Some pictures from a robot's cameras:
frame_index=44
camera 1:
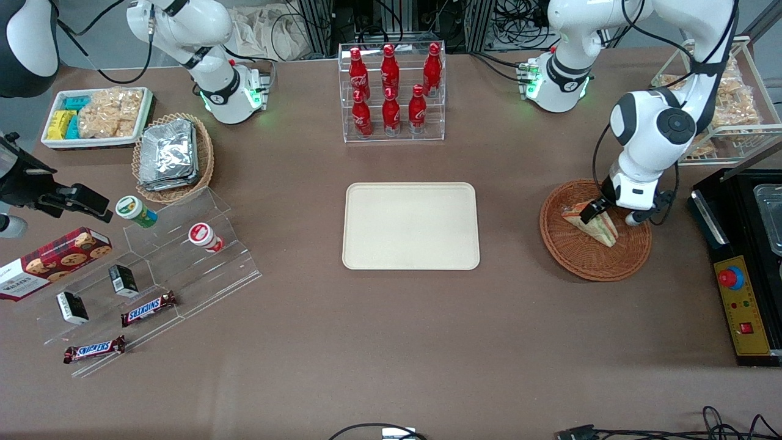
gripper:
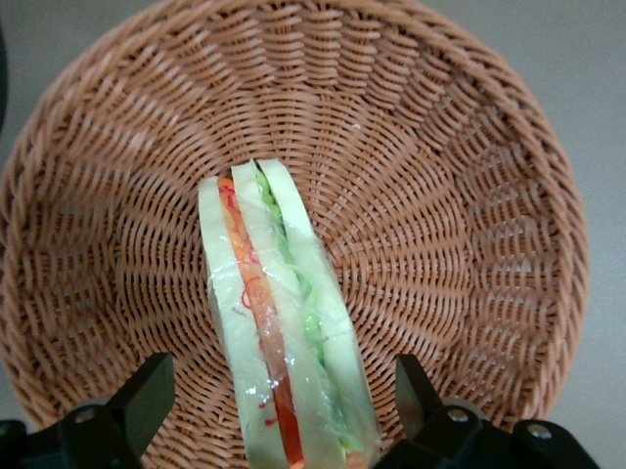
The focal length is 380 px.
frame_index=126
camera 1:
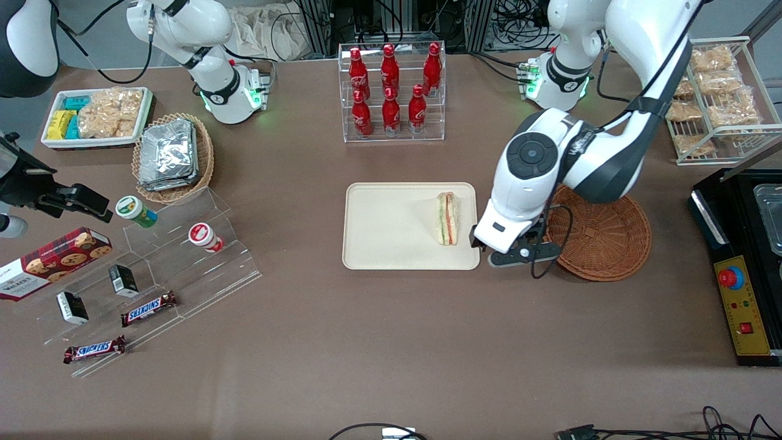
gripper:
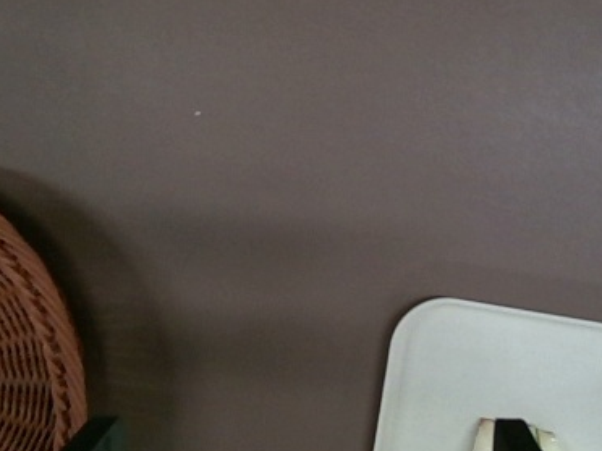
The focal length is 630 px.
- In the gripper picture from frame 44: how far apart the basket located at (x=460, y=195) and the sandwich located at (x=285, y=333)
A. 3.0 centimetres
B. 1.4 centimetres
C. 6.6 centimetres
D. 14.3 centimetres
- D
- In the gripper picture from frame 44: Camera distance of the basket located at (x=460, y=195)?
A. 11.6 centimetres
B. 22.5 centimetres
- B
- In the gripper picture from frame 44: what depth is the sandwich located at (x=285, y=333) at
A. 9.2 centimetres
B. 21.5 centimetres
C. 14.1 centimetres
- C
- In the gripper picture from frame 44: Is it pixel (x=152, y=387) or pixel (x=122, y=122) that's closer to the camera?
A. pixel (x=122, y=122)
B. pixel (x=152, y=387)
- B
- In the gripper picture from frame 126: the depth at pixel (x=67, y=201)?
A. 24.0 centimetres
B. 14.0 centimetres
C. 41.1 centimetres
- C
